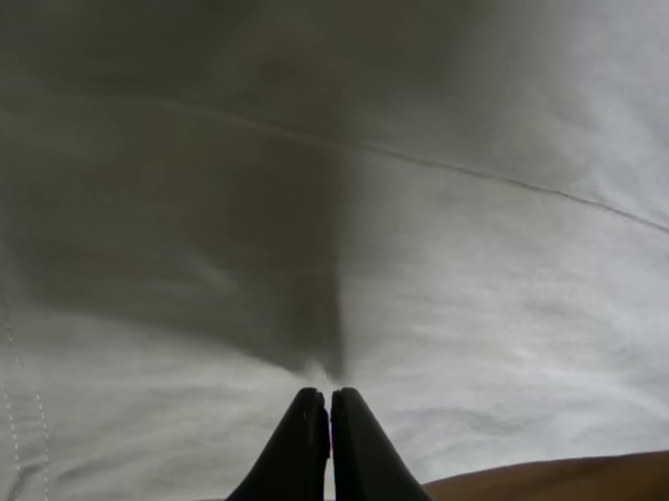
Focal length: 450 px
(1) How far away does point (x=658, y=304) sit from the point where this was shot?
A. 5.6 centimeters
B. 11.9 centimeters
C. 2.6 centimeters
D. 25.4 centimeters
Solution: B.
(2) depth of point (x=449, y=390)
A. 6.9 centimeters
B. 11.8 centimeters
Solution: B.
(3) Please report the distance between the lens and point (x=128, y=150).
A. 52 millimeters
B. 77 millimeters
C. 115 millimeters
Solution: B.
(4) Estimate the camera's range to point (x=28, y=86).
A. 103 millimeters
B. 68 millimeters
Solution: B.
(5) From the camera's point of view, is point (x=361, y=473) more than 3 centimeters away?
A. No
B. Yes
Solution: B.
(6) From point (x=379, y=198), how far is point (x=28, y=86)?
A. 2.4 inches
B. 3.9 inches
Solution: A.
